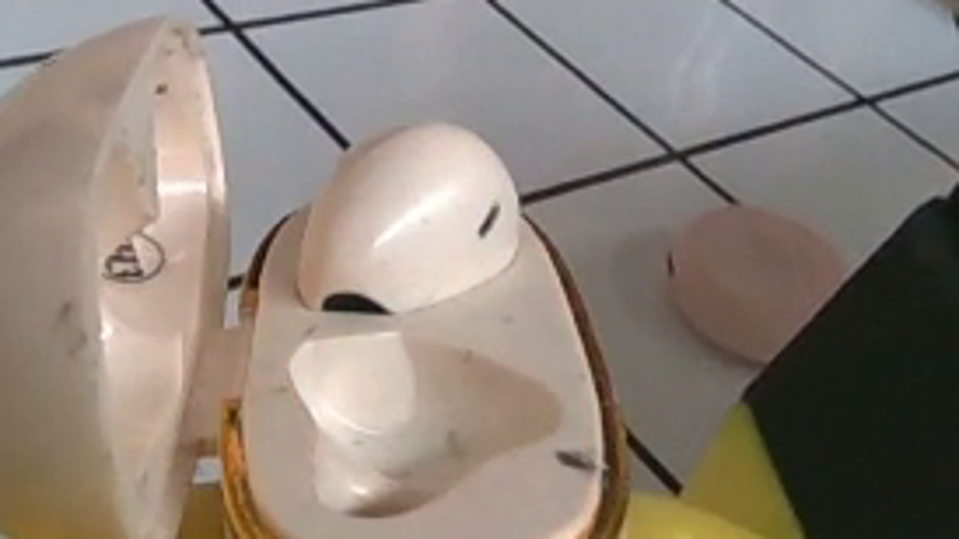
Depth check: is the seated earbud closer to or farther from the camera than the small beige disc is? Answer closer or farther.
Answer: closer
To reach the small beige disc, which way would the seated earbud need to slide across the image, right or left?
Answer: right
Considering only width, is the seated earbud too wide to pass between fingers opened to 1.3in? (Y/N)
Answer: N.
